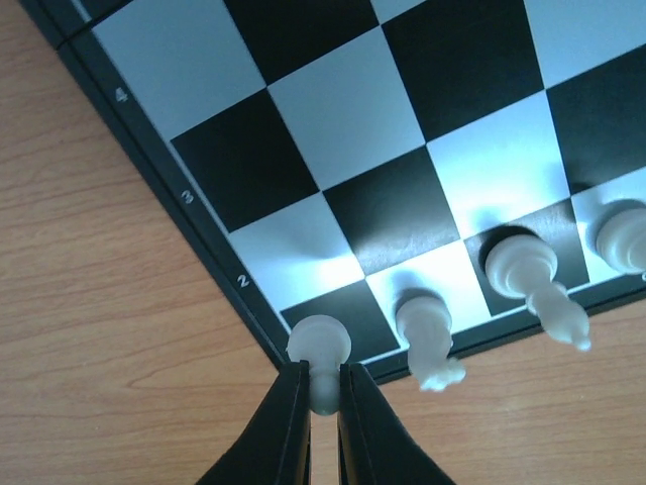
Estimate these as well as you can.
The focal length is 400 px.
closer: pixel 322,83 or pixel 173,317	pixel 322,83
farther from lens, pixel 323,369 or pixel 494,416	pixel 494,416
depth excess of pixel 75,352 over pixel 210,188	5.2 centimeters
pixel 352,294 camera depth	12.8 centimeters
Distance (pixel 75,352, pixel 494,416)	18.4 centimeters
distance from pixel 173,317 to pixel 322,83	10.7 centimeters
